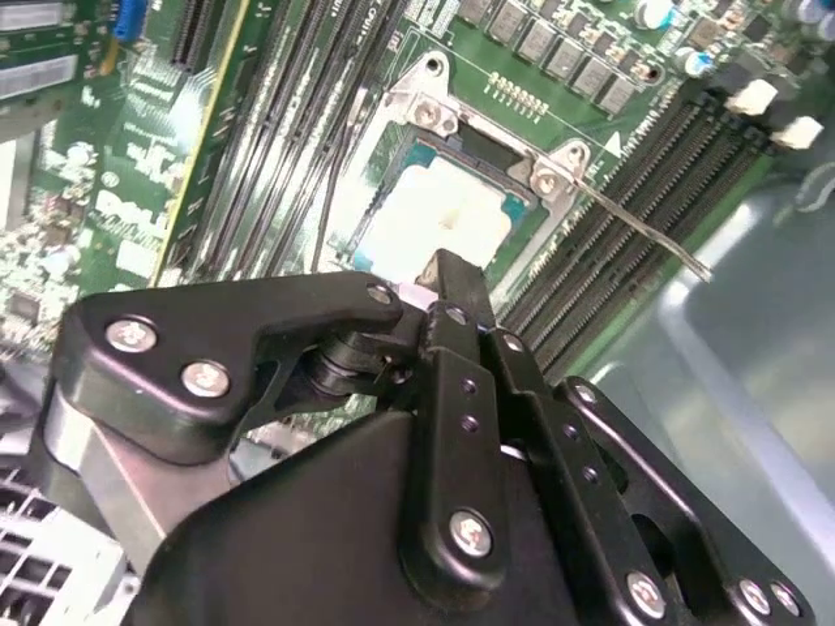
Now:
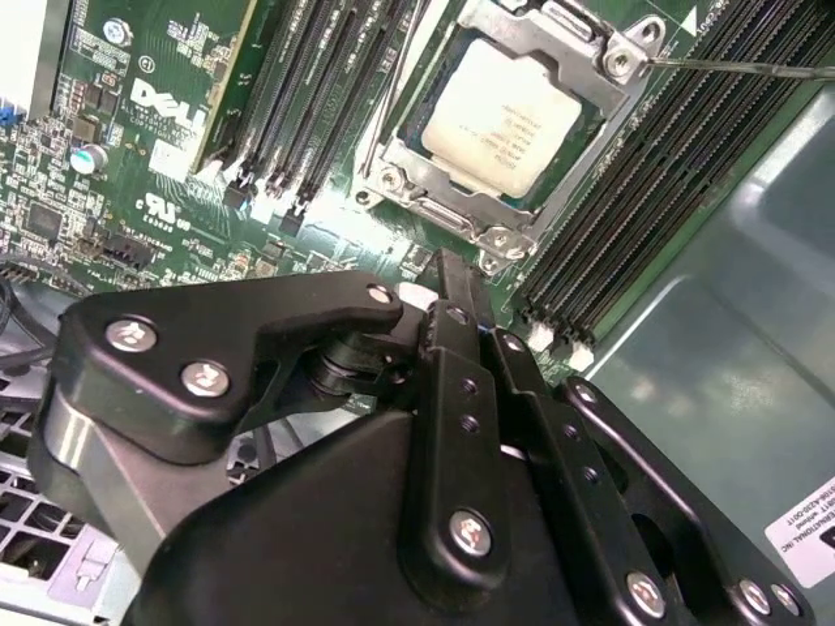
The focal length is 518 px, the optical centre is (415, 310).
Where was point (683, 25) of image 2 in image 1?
[606, 147]
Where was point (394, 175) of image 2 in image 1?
hidden
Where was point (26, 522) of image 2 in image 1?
[15, 576]
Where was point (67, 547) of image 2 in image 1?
[51, 599]
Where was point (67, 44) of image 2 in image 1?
[36, 163]
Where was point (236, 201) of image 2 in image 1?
hidden
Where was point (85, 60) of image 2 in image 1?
[54, 176]
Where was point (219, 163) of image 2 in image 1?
[177, 272]
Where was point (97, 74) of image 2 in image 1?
[65, 188]
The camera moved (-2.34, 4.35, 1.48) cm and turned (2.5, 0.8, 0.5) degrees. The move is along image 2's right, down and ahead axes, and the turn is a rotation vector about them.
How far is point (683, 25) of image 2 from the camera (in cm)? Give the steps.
Match in image 1: (606, 147)
Lens distortion: small
With the camera's turn undone = (606, 147) rotated by (-2.5, -0.8, -0.5) degrees = (594, 171)
Parallax in y = 171 − 25 = 146 px
Pixels from centre = 171 − 310 = -139 px
Depth = (focal length × move down − pixels from centre × move ahead) / parallax = (518 × 4.35 − (-139) × 1.48) / 146 = (2253.3 − (-205.72)) / 146 = 2459.02 / 146 = 16.8 cm
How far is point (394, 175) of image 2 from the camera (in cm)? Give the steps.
Match in image 1: hidden, so can't triangulate
Depth by eye ≈ 18.1 cm
